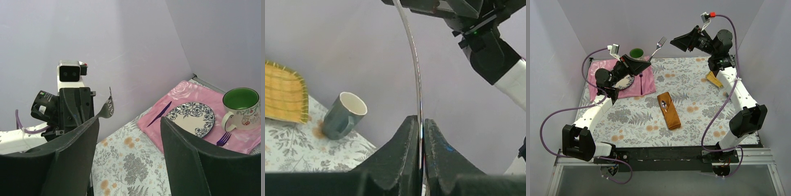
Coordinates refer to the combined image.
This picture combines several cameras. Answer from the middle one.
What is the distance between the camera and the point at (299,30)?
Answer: 0.851m, roughly.
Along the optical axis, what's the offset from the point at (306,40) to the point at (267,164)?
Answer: Something like -0.265m.
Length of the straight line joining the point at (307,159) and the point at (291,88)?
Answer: Best guess: 0.225m.
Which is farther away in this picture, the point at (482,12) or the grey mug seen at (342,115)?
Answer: Farther: the grey mug seen at (342,115)
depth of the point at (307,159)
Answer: I'd estimate 0.663m.
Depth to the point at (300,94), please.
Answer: I'd estimate 0.785m.
